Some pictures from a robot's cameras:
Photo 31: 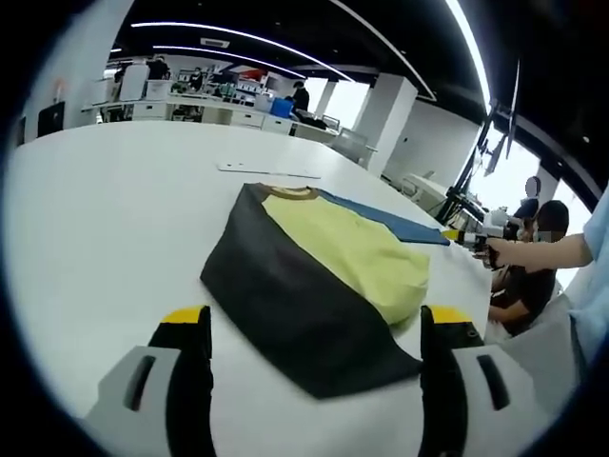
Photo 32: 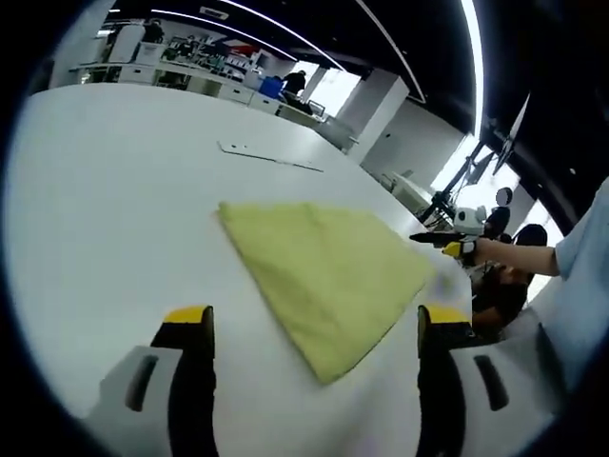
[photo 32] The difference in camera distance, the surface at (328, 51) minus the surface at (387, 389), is 389.5cm.
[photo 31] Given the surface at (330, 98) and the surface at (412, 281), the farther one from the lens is the surface at (330, 98).
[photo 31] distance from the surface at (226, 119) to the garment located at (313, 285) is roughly 255.3cm
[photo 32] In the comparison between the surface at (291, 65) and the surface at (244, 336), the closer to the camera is the surface at (244, 336).
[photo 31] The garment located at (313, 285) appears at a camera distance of 19.8cm.
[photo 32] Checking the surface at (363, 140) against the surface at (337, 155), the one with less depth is the surface at (337, 155).
